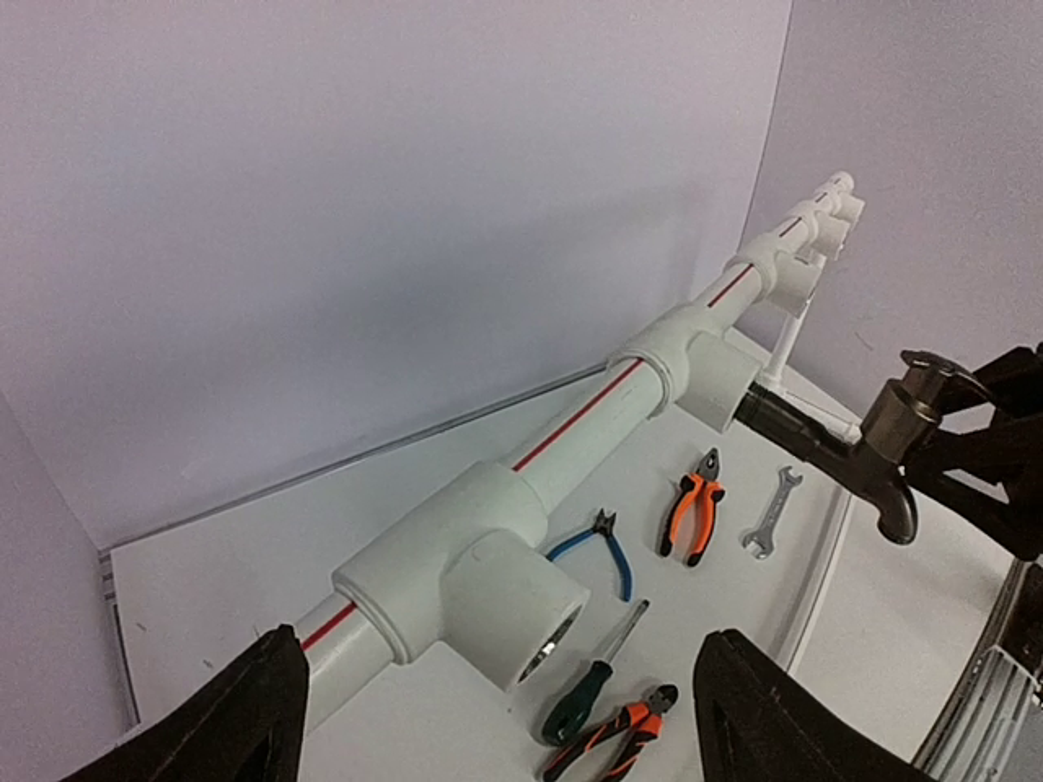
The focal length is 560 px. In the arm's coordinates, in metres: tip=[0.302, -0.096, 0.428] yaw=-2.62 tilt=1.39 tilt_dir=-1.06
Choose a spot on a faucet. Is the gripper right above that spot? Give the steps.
Faucet: pixel (897, 448)
Where the gripper would land: below the image
Gap right in the image ≈ 0.161 m
Gap up in the image ≈ 0.092 m
Image right, in the arm's axes = (cos(yaw), sin(yaw)) = (cos(-2.62), sin(-2.62)) = (-0.867, -0.498)
Image up, in the arm's axes = (-sin(yaw), cos(yaw)) = (0.498, -0.867)
Move = gap right * image right + gap up * image up = 0.161 * (-0.867, -0.498) + 0.092 * (0.498, -0.867) = (-0.094, -0.160) m
Target = tip + move = (0.302, -0.096) + (-0.094, -0.160) = (0.208, -0.256) m
Length of the move = sqrt((-0.094)^2 + (-0.160)^2) = 0.186 m
Lined up (within 0.02 m)? 0.186 >= 0.02, so no
